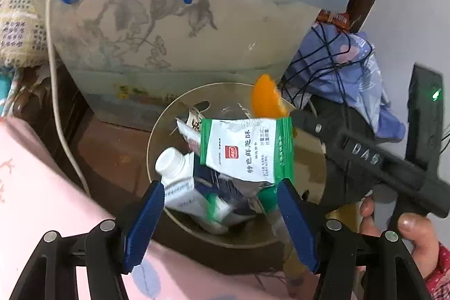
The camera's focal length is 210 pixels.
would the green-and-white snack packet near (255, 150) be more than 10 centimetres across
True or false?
False.
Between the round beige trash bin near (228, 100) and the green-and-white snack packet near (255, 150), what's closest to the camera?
The green-and-white snack packet is closer.
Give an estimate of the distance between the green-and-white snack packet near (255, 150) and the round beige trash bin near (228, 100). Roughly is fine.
Approximately 13 centimetres.
